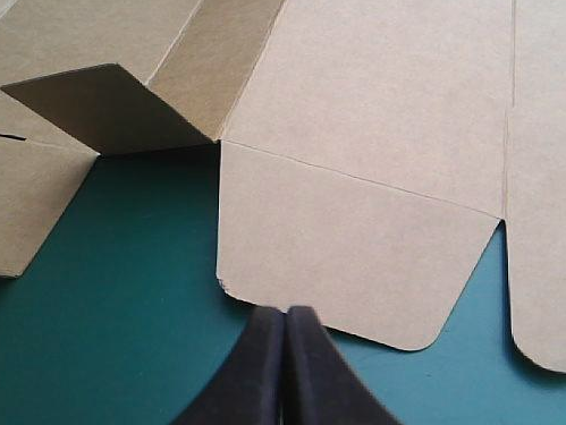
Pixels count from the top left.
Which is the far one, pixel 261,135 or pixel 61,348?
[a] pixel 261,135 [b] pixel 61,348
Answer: a
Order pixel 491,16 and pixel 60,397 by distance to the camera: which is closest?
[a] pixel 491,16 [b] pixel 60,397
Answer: b
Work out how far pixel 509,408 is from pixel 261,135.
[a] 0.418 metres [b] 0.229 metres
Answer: b
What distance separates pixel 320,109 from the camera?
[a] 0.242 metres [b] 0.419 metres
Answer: b
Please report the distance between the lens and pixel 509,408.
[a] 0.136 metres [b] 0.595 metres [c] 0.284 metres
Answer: c
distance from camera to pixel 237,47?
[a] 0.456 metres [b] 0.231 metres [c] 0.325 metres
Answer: a
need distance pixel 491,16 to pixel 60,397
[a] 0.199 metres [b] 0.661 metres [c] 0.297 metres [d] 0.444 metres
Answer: d
